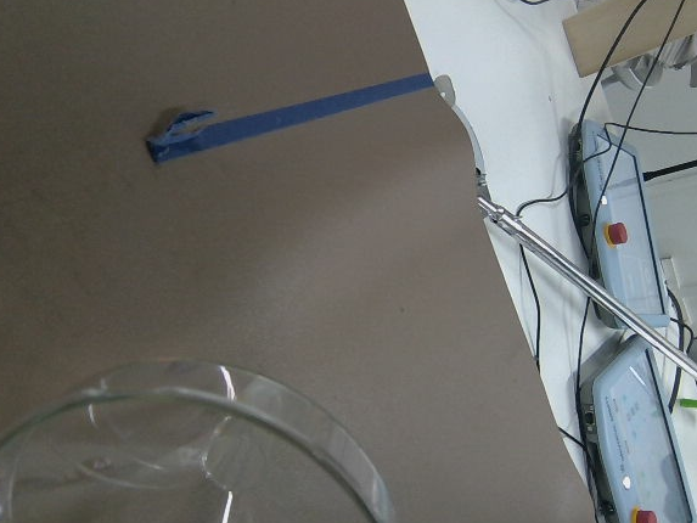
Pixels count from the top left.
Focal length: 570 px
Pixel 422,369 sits 0.325 meters from the camera.
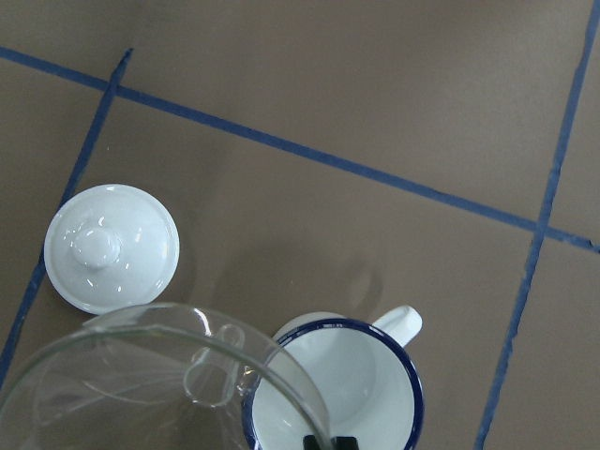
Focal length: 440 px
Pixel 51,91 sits 0.377 meters from the camera.
